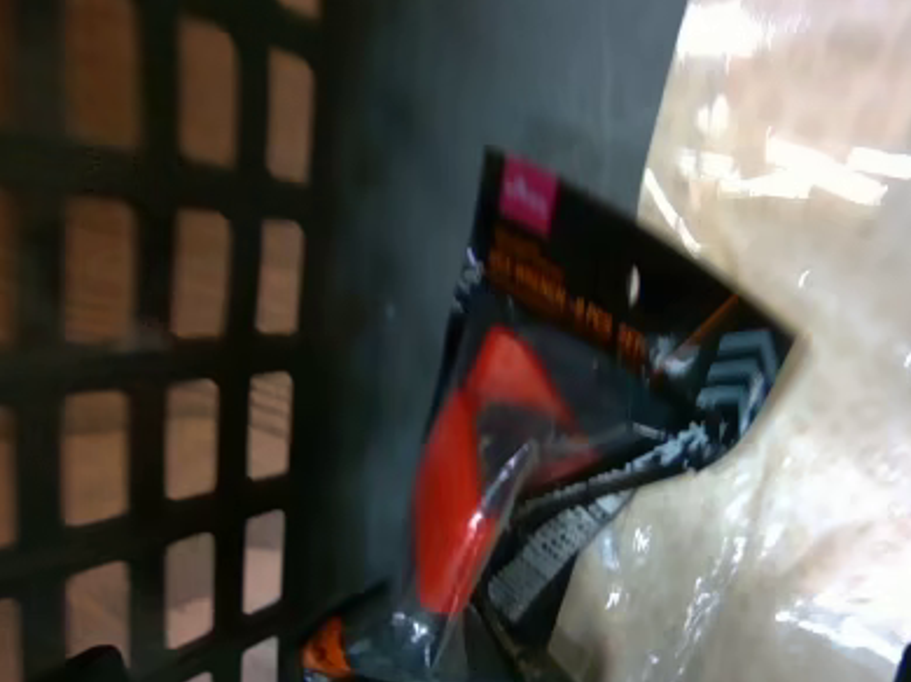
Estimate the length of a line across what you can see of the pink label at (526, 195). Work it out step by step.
True size ≈ 1.2 cm
Edge pixels: (521, 223), (533, 166)
Size in pixels = √((533 − 521)² + (223 − 166)²) = 58 px
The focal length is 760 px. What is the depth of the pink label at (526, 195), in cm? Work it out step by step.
Depth = focal length × true size ÷ size in pixels = 760 × 1.2 ÷ 58 = 15.7 cm
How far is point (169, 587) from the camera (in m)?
0.170
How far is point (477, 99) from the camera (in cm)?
17.8
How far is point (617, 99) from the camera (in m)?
0.166
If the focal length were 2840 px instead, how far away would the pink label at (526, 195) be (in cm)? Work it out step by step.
Depth = focal length × true size ÷ size in pixels = 2840 × 1.2 ÷ 58 = 58.8 cm
